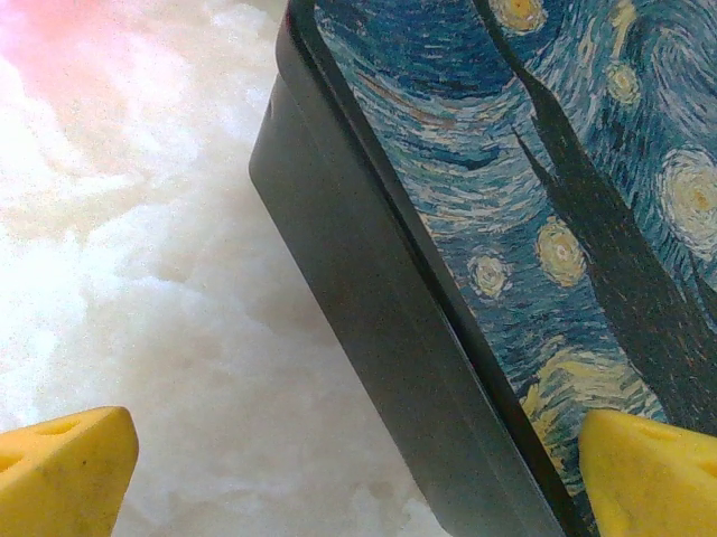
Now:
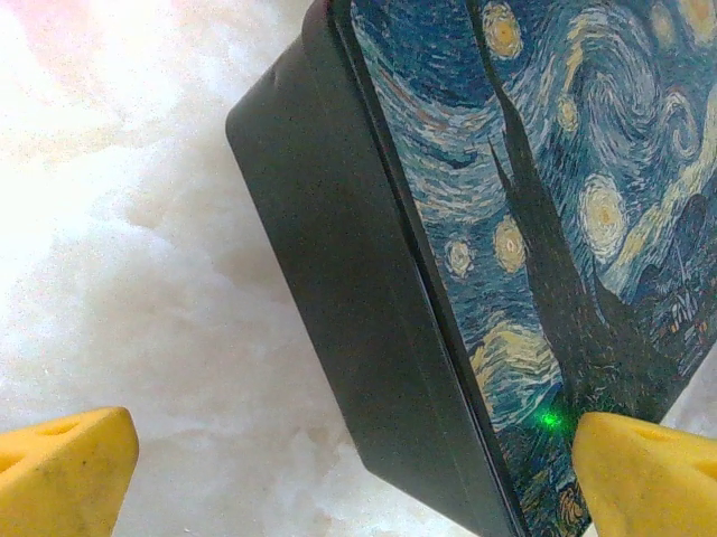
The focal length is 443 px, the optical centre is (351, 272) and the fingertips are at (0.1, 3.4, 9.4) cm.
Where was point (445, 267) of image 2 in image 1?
[470, 289]
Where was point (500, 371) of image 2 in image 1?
[567, 415]
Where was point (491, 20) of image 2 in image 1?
out of view
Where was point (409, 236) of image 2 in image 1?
[416, 256]
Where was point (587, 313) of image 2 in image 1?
[693, 328]
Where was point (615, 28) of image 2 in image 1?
out of view
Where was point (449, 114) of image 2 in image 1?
[456, 108]
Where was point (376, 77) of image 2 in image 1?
[354, 81]
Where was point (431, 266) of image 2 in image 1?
[451, 289]
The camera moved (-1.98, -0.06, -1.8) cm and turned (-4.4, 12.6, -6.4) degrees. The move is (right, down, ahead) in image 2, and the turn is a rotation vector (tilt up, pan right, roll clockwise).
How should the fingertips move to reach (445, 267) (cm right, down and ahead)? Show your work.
Match in image 1: (470, 289)
Lens distortion: small
Corrected for the turn = (470, 289) rotated by (4.4, -12.6, 6.4) degrees = (369, 262)
Disparity in x = 369 - 445 = -76 px
Pixels from centre = 369 - 351 = 18 px
Depth = (focal length · move right - pixels from centre · move ahead) / disparity = (443 · (-1.98) - 18 · (-1.8)) / (-76) = (-877.14 - (-32.4)) / (-76) = -844.74 / (-76) = 11.1 cm
Right of the camera = (x - centre x) · depth / focal length = (445 - 351) · 11.1 / 443 = 2.4 cm
Down from the camera = (y - centre y) · depth / focal length = (267 - 272) · 11.1 / 443 = -0.1 cm
From the fingertips = (right, down, depth) - fingertips = (2.4, -0.1, 11.1) - (0.1, 3.4, 9.4) = (2.3, -3.5, 1.7) cm
Would closing now pinch that exact spot? no
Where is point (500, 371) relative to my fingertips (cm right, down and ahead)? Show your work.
Match in image 1: (567, 415)
Lens distortion: small
Corrected for the turn = (567, 415) rotated by (4.4, -12.6, 6.4) degrees = (440, 385)
Disparity in x = 440 - 500 = -60 px
Pixels from centre = 440 - 351 = 89 px
Depth = (focal length · move right - pixels from centre · move ahead) / disparity = (443 · (-1.98) - 89 · (-1.8)) / (-60) = (-877.14 - (-160.2)) / (-60) = -716.94 / (-60) = 11.9 cm
Right of the camera = (x - centre x) · depth / focal length = (500 - 351) · 11.9 / 443 = 4.0 cm
Down from the camera = (y - centre y) · depth / focal length = (371 - 272) · 11.9 / 443 = 2.7 cm
From the fingertips = (right, down, depth) - fingertips = (4.0, 2.7, 11.9) - (0.1, 3.4, 9.4) = (3.9, -0.7, 2.5) cm
Would closing now pinch that exact spot? no
